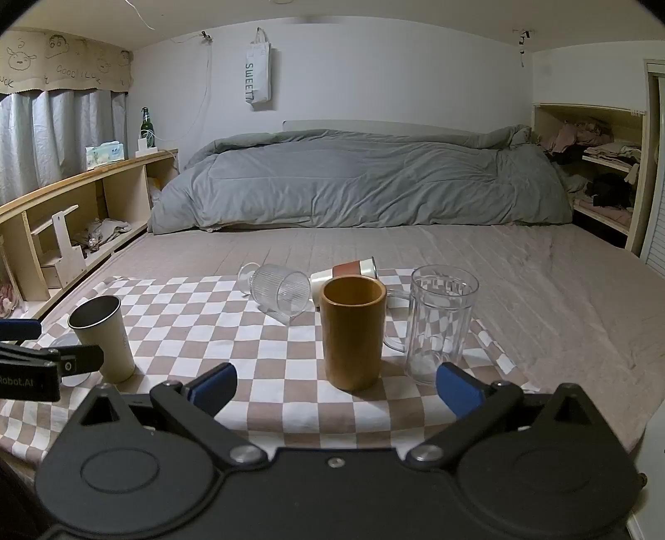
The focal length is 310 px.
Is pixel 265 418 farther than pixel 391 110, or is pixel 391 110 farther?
pixel 391 110

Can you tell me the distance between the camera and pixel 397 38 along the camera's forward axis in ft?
3.692

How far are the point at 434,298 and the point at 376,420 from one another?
14.4 centimetres

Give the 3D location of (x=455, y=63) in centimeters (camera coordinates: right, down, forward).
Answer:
(58.9, -114.2, 118.5)

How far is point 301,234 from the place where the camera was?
106.2 centimetres

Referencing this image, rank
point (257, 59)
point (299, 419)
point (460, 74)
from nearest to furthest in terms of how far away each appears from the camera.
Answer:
point (299, 419), point (257, 59), point (460, 74)

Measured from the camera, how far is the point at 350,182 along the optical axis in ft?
3.699

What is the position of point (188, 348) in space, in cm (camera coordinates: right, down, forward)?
(-21.8, 8.8, 40.2)

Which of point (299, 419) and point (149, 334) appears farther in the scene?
point (149, 334)

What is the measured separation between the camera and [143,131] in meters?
1.156

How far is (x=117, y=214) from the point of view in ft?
3.585

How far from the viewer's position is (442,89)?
1255 millimetres

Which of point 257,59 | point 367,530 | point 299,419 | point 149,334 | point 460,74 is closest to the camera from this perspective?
point 367,530

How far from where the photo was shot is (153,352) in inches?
15.31

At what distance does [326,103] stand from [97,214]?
1166 mm

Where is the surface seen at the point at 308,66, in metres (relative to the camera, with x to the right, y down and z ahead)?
(-0.149, -1.044, 1.181)

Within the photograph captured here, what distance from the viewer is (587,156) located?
1.025 metres

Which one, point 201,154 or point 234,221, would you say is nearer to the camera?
point 234,221

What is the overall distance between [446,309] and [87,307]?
1.489 ft

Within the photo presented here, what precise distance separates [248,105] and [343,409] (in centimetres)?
143.5

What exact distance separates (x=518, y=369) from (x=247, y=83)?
56.43 inches

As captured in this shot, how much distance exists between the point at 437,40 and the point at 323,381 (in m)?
1.642

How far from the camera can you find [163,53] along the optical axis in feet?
3.422
